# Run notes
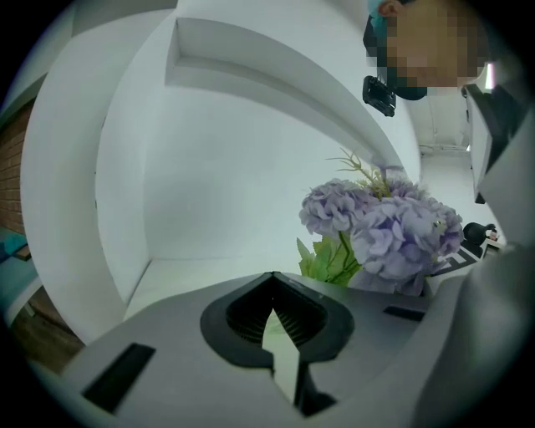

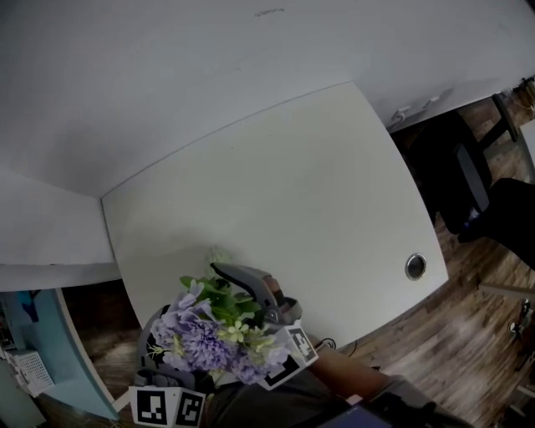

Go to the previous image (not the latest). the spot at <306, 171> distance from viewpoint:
49.7 cm.
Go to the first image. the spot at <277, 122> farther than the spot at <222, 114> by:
8.0 cm.
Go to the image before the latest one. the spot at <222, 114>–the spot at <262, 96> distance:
16.5 cm.
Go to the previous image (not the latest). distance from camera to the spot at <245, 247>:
45.0 cm.
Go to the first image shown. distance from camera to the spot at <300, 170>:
48.3 cm.
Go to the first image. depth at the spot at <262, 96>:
34.9 cm.
